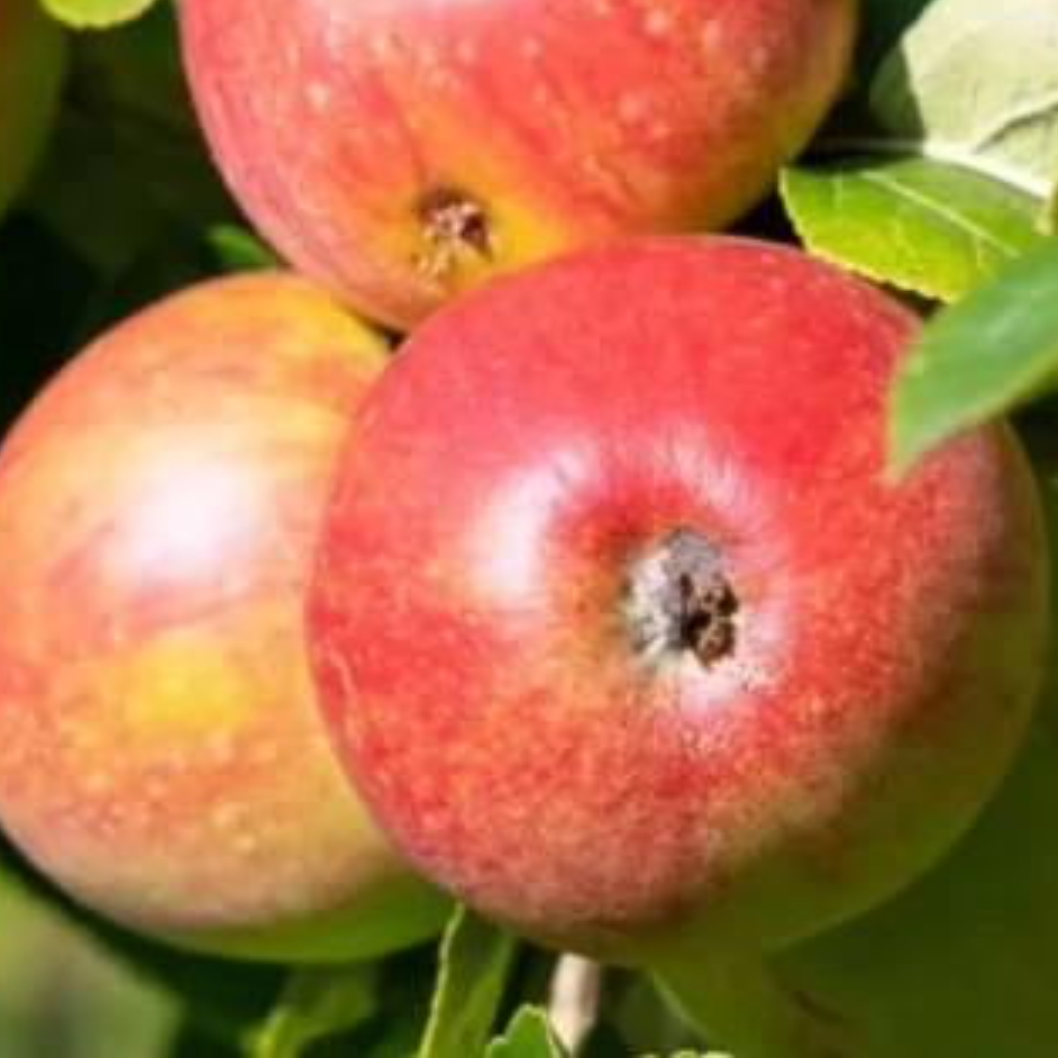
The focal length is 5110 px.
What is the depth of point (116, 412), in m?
0.54
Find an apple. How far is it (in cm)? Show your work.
Pixel: (672, 604)
Edges: (375, 395), (975, 813)
Span in pixels = √((975 − 375)² + (813 − 395)²) = 731 px
Physical span ≈ 6.9 cm
Depth = focal length × physical span ÷ span in pixels = 5110 × 6.9 ÷ 731 = 48.2 cm
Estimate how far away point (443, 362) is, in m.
0.49
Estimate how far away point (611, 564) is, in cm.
47.8
